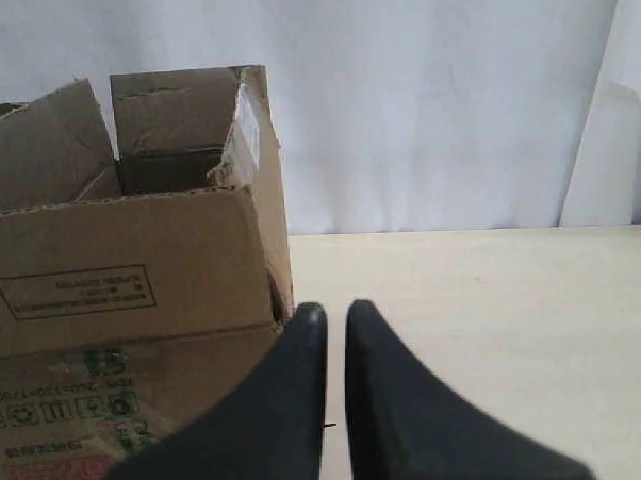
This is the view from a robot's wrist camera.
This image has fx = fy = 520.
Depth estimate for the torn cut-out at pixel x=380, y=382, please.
no torn cut-out in this image
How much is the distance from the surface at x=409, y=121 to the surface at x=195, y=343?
19.8in
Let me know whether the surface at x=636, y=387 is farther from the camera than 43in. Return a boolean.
false
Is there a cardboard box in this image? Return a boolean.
true
